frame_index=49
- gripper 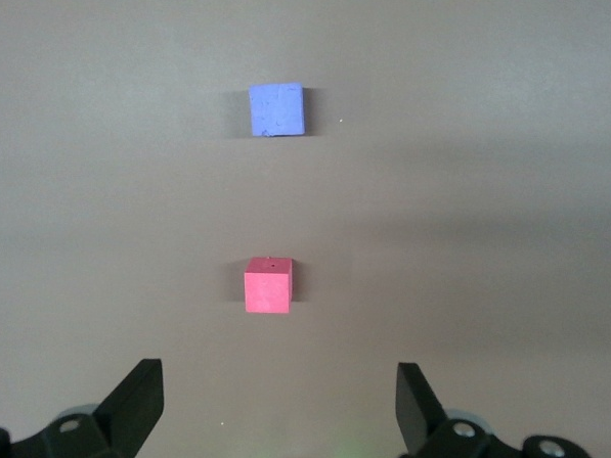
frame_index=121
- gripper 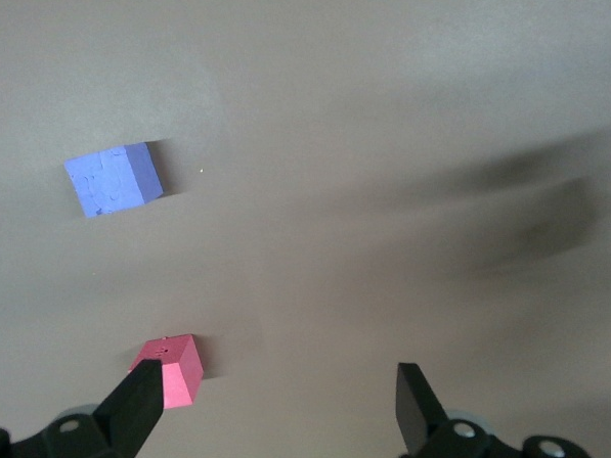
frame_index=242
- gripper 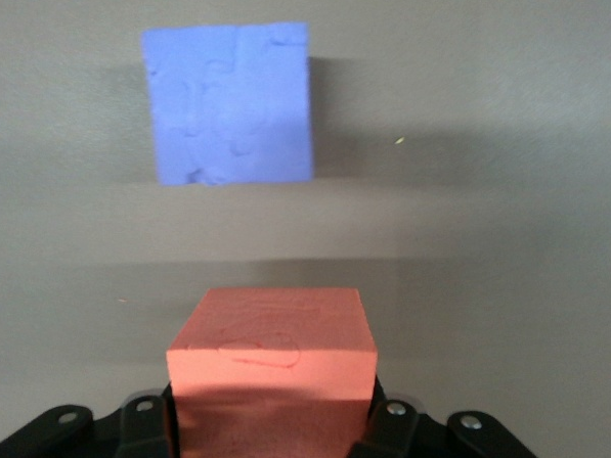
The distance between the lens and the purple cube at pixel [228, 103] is 153 mm.
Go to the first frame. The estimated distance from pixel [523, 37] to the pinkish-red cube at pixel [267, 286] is 454 mm.
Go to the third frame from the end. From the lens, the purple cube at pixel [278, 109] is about 474 mm away.
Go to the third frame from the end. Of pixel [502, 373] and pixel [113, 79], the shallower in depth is pixel [113, 79].
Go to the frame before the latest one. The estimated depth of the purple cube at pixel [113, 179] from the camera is 380 mm.
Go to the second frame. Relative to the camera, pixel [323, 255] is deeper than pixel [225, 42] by 69 mm.
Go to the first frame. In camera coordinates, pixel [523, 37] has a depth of 493 mm.
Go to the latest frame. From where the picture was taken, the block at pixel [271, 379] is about 119 mm away.
